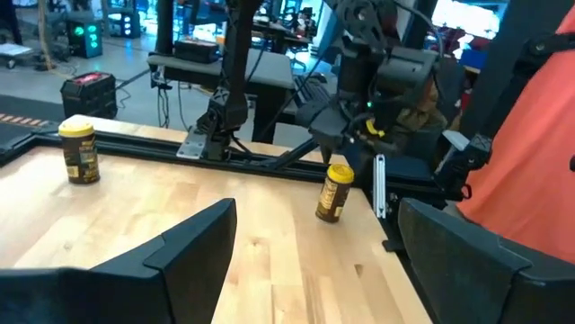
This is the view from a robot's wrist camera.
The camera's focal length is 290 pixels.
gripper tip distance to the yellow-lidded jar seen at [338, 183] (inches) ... 16.8
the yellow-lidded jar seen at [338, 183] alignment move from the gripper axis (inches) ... 3.0 to the right, then 6.2 down
